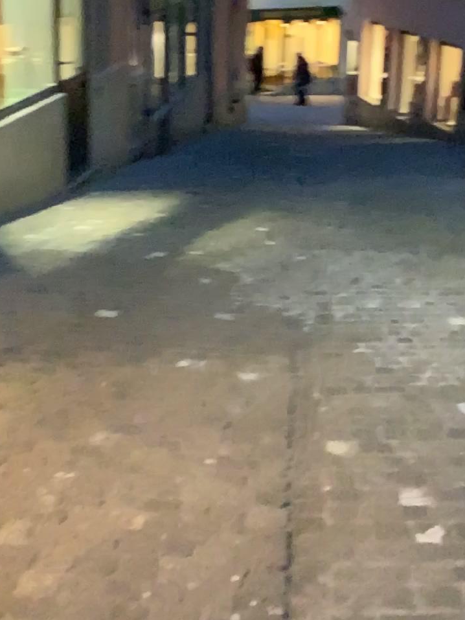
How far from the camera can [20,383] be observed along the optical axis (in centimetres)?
375

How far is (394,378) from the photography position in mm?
3972

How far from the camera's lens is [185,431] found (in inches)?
133

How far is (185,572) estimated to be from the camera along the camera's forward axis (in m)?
2.52

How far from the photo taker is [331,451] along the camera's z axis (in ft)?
10.8

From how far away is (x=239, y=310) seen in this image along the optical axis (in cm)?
491

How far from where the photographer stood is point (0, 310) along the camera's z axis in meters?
4.68

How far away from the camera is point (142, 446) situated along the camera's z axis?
324 centimetres

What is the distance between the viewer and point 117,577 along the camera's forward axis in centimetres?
249
